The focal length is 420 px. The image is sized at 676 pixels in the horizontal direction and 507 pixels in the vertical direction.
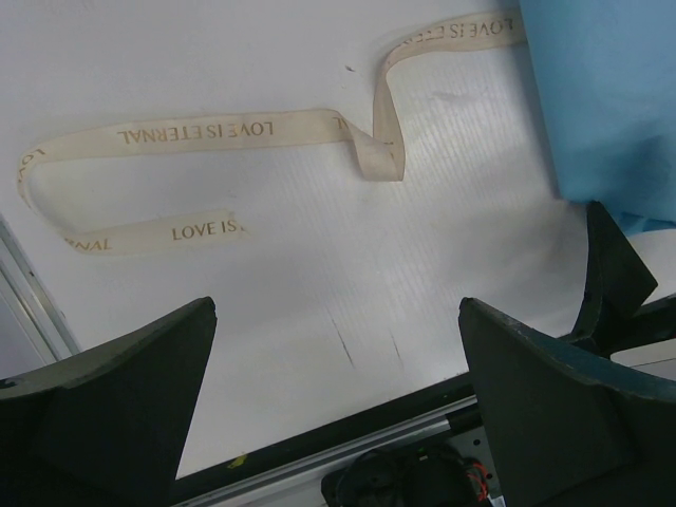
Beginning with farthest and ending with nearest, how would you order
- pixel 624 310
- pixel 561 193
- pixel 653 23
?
1. pixel 561 193
2. pixel 624 310
3. pixel 653 23

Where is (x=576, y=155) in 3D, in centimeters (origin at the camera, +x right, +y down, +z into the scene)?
(17.3, -8.4, 30.7)

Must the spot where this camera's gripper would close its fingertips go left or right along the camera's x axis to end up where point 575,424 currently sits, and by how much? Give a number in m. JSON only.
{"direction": "right", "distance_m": 0.045}

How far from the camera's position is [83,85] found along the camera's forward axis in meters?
0.309

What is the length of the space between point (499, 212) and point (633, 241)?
0.119m

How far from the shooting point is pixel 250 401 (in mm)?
376

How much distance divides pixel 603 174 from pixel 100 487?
1.150 ft

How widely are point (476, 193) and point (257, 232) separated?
0.579ft

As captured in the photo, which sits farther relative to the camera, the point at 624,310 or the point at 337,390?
the point at 337,390

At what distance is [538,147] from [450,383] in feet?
0.691

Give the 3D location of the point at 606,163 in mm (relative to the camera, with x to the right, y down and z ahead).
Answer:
(193, -78, 303)

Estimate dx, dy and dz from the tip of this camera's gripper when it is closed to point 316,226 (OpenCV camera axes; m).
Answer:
(-0.016, -0.052, 0.189)

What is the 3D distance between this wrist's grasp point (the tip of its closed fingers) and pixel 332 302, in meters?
0.205

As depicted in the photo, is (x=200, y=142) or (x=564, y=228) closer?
(x=200, y=142)

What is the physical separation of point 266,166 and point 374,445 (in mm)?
263

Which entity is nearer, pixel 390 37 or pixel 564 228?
pixel 390 37

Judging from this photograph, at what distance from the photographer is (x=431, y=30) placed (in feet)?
1.004

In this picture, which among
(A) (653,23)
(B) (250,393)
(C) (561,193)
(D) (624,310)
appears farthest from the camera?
(B) (250,393)

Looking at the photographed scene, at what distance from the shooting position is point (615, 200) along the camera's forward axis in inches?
12.84

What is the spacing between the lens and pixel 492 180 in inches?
13.22

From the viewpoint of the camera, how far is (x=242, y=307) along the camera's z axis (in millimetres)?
353

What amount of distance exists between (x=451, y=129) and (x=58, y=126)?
294mm

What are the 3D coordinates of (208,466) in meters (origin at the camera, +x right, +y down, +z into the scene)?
(-0.119, 0.178, 0.395)

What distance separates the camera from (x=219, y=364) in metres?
0.365

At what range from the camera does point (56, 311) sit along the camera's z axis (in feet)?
1.155

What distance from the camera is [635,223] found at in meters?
0.335

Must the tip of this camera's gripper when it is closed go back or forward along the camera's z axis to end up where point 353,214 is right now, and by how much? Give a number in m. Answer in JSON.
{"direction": "forward", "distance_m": 0.188}
